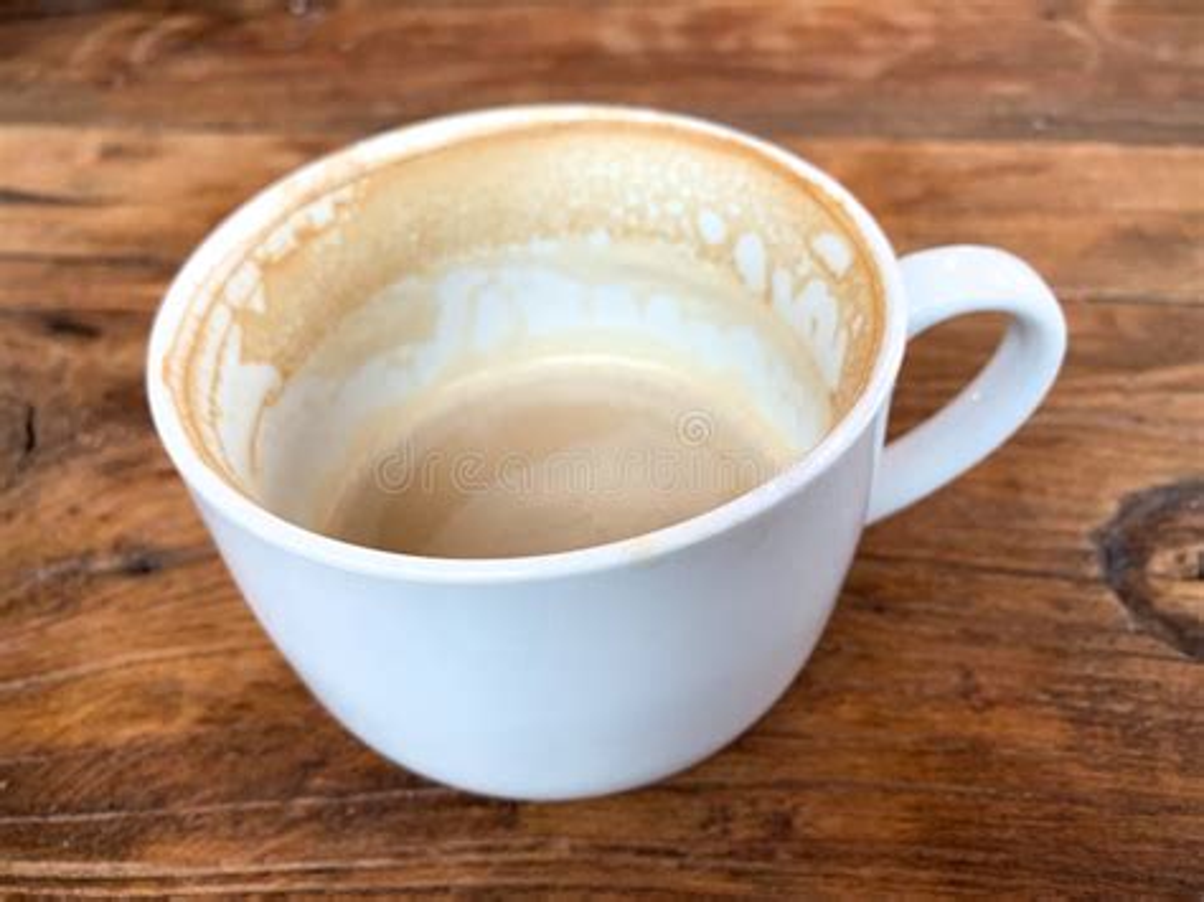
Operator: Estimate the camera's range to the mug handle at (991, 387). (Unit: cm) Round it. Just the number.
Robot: 28
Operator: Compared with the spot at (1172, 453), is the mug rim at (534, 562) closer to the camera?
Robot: yes
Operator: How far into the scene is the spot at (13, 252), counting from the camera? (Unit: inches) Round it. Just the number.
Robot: 15
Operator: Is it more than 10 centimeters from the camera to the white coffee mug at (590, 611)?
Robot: yes
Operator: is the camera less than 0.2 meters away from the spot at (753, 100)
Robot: no
